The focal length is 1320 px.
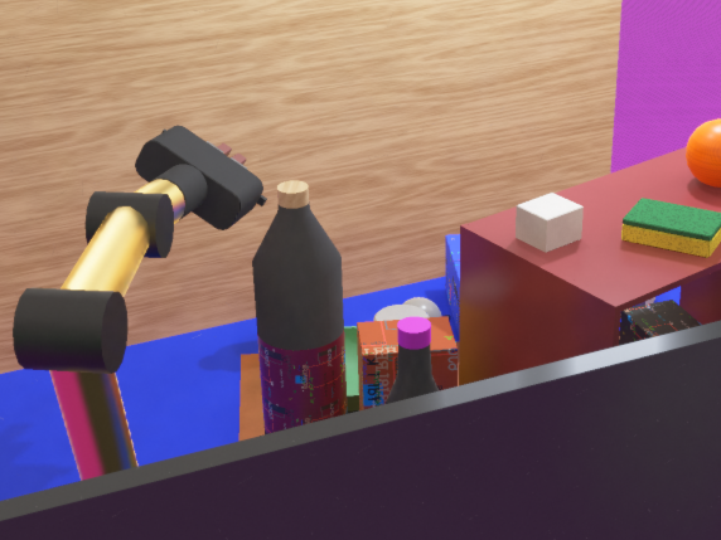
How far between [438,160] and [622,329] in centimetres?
61.2

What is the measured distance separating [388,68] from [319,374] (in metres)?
0.74

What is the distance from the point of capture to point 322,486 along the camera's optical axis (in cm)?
86.9

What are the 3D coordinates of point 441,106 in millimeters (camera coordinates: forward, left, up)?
(1998, -123, 248)

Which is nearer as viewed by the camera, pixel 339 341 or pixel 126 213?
pixel 126 213

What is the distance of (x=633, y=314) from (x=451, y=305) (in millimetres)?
266

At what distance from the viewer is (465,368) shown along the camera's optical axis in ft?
4.57

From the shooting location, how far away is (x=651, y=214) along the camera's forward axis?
4.198ft

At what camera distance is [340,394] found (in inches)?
53.02

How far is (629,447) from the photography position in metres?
0.96

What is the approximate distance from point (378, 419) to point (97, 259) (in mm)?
307

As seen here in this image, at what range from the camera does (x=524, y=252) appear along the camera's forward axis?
126.9 cm

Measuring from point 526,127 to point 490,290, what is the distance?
31.80 inches

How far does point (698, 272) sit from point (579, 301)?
0.12m

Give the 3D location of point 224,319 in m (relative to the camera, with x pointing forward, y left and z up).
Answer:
(2.010, 0.206, -0.075)

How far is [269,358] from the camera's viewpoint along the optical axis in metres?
1.31

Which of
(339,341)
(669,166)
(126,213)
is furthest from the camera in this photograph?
(669,166)

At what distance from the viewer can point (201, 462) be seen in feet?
2.73

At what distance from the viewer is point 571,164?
2136mm

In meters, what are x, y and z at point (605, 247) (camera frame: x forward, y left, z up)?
(1.273, -0.237, 0.022)

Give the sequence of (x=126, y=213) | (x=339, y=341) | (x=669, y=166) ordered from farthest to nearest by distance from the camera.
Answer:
(x=669, y=166), (x=339, y=341), (x=126, y=213)

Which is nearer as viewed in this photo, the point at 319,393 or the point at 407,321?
the point at 407,321
